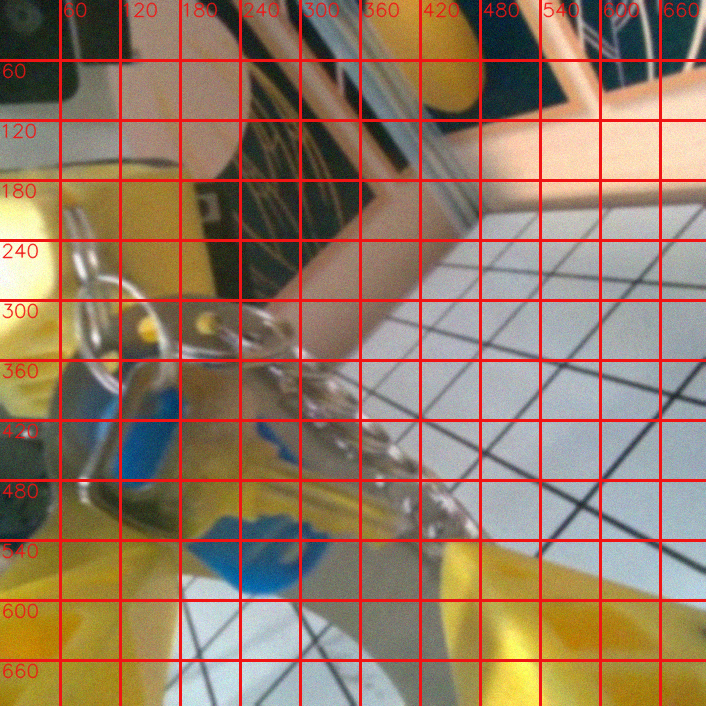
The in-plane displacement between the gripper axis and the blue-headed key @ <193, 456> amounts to 16 millimeters to the left and 24 millimeters up.
